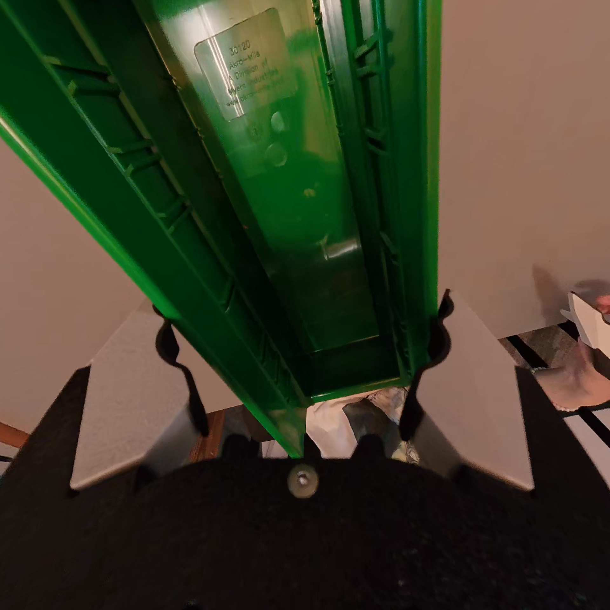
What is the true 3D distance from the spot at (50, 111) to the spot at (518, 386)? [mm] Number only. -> 160
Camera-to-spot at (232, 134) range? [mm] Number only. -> 150
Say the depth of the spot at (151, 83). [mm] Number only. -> 121
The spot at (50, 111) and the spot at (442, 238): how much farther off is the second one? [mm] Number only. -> 219
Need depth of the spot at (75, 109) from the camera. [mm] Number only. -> 84
